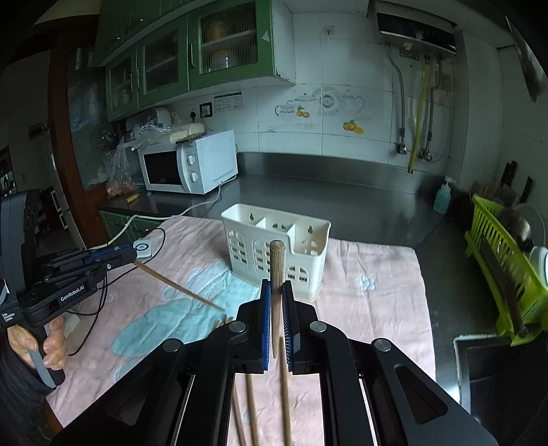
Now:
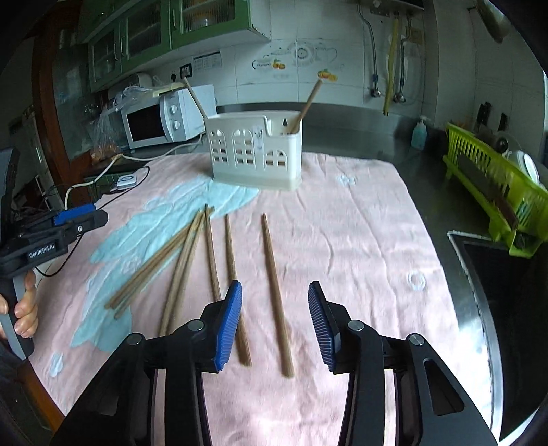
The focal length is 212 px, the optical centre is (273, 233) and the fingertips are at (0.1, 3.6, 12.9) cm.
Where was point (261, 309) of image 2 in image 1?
[274, 433]
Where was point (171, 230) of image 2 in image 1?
[192, 338]
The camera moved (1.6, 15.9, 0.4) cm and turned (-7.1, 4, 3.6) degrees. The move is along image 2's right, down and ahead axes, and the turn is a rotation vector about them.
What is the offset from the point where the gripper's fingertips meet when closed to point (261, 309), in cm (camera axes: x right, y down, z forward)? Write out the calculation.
Match in image 1: (274, 433)
Lens distortion: too large to triangulate
Depth by eye ≈ 21.3 cm
Right of the camera ≈ -1.3 cm
Down from the camera ≈ 8.0 cm
From the fingertips = (right, down, depth) - fingertips = (-1.3, 8.0, 21.3) - (0.1, 3.6, 12.9) = (-1.4, 4.4, 8.4) cm
Would the fingertips close on that exact spot? no
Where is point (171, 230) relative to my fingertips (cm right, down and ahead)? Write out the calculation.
Match in image 1: (192, 338)
Lens distortion: too large to triangulate
Depth by eye ≈ 32.3 cm
Right of the camera ≈ -17.0 cm
Down from the camera ≈ -0.5 cm
From the fingertips = (right, down, depth) - fingertips = (-17.0, -0.5, 32.3) - (0.1, 3.6, 12.9) = (-17.1, -4.1, 19.4) cm
Would the fingertips close on that exact spot? no
